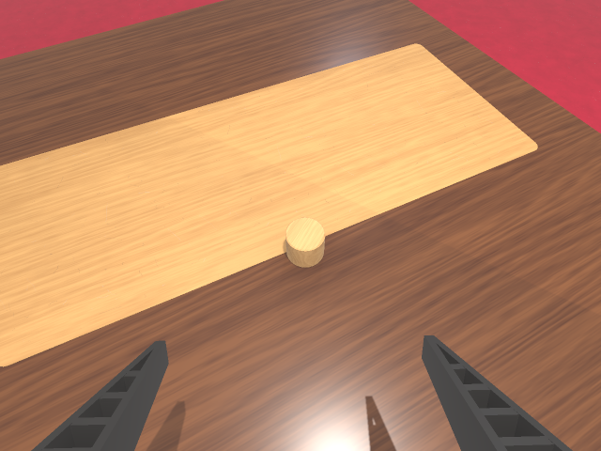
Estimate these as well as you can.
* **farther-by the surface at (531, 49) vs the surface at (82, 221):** 1.359 m
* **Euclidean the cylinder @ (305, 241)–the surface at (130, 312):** 0.156 m
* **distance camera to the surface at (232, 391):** 0.282 m
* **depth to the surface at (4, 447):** 0.263 m
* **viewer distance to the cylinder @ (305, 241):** 0.318 m
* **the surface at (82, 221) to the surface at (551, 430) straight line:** 0.426 m
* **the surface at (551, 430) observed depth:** 0.265 m
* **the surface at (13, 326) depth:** 0.311 m
